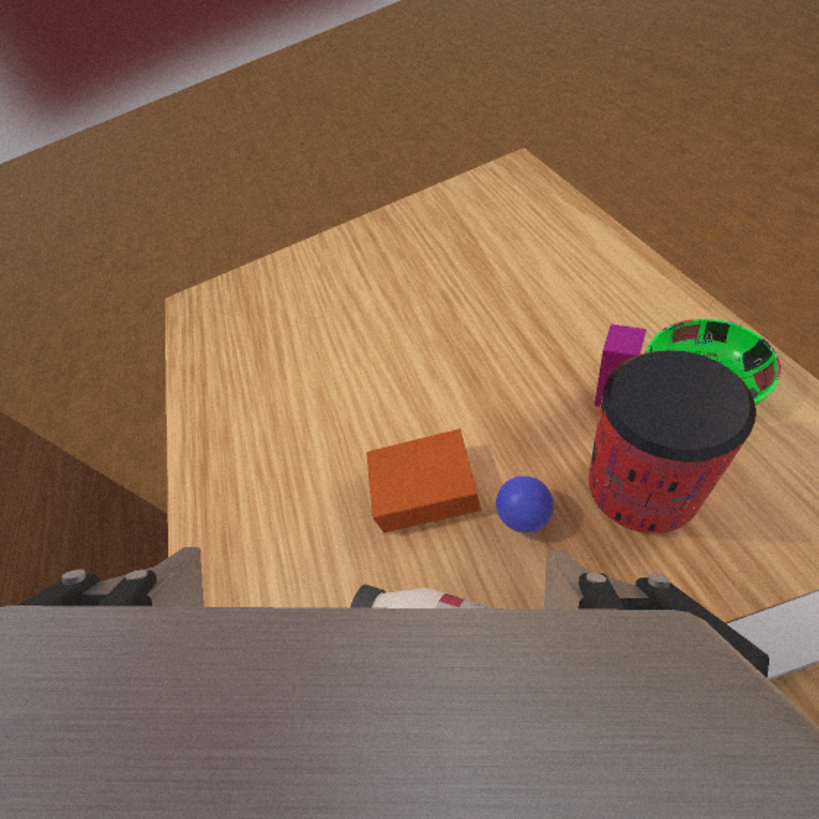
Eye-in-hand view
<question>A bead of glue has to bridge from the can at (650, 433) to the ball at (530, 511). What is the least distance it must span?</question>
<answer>3.0 centimetres</answer>
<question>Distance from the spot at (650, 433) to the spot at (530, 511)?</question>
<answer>9.8 centimetres</answer>
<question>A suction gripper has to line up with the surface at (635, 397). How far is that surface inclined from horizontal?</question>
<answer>0°</answer>
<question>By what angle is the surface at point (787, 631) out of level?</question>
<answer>0°</answer>
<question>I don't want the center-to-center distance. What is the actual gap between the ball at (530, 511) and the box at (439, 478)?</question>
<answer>1.3 centimetres</answer>
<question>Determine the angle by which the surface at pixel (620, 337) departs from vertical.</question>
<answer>90°</answer>
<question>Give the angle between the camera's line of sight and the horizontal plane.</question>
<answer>52°</answer>
